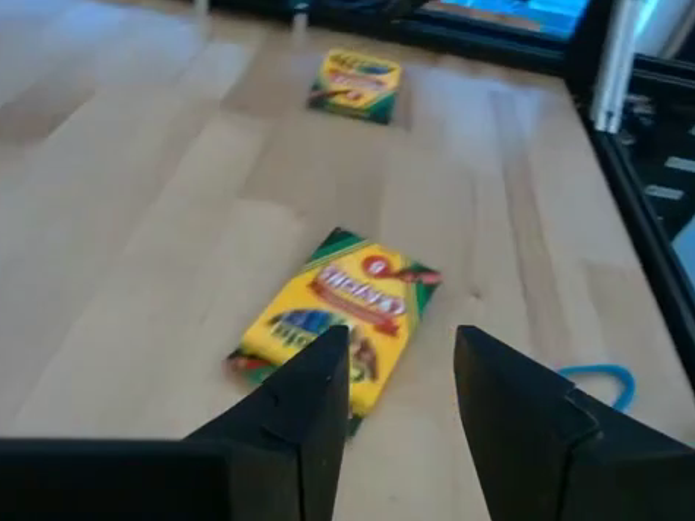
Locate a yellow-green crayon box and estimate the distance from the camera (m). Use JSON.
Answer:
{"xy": [341, 308], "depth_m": 0.249}

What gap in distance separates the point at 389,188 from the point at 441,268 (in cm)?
8.1

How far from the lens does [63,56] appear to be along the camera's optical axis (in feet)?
1.337

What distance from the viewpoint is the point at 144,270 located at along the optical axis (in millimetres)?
263

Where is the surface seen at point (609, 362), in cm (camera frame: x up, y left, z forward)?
(-5.8, -14.8, 26.3)

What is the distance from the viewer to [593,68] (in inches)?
19.47

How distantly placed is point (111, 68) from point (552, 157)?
1.264ft

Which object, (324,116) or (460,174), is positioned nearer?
(460,174)

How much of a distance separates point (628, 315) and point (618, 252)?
0.060 metres

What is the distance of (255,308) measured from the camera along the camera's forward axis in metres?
0.255

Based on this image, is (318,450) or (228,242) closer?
(318,450)

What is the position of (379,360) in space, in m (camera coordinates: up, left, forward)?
(-0.049, -0.016, 0.231)

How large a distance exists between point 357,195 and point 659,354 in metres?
0.212

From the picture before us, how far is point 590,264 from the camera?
1.046ft

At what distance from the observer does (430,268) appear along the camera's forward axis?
0.294m

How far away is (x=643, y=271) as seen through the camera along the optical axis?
0.331 metres

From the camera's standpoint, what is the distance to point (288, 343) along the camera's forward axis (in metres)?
0.231

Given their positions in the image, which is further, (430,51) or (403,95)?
(430,51)
